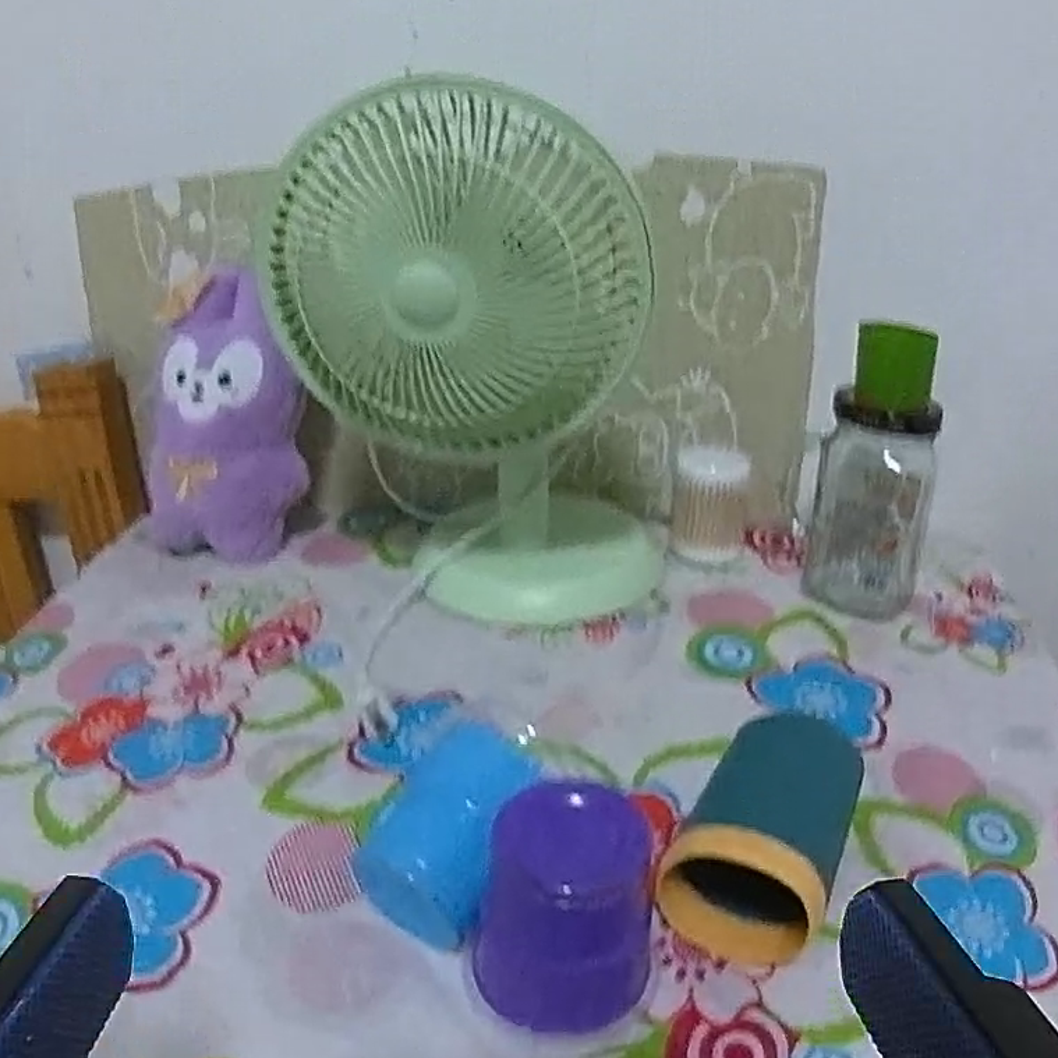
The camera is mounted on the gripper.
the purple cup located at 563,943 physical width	56 mm
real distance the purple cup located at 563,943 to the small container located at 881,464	368 mm
